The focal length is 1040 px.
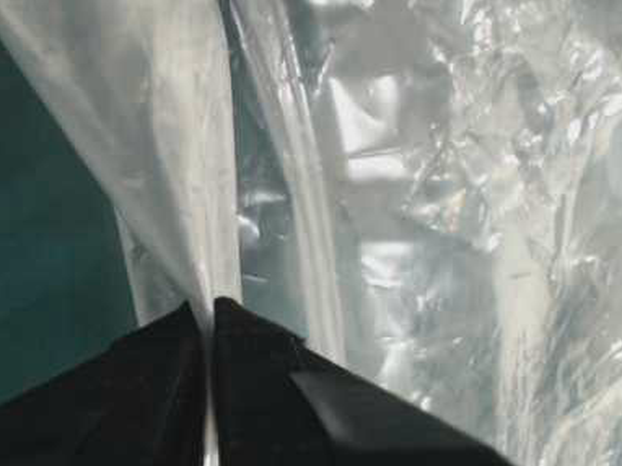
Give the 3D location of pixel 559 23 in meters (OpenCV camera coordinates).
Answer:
(0.054, -0.045, 0.232)

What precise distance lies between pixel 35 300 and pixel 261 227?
0.151 feet

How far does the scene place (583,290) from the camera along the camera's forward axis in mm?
259

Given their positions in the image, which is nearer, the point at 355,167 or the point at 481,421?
the point at 355,167

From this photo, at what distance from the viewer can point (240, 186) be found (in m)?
0.187

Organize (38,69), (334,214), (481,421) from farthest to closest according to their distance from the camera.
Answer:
(481,421), (334,214), (38,69)

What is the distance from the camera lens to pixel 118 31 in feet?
0.565

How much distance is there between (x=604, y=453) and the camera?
0.278 metres

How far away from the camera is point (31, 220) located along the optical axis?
0.161 metres

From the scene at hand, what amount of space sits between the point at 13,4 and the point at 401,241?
3.47 inches

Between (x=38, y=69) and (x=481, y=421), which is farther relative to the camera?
(x=481, y=421)

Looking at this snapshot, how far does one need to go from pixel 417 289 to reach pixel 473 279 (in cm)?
1.5

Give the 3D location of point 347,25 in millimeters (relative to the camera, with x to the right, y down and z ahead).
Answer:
(7, -38, 194)

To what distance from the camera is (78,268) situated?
0.550ft

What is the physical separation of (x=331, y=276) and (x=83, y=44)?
6.4 centimetres

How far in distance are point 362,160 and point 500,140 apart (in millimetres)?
39

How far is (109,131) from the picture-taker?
0.574 ft

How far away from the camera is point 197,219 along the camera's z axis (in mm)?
182

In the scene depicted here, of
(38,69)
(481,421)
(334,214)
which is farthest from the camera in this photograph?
(481,421)

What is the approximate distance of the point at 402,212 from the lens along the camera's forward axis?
0.683 feet

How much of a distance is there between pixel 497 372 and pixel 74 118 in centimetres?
11.7

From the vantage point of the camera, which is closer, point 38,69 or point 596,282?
point 38,69

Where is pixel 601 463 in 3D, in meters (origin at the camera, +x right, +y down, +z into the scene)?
(0.077, 0.061, 0.278)
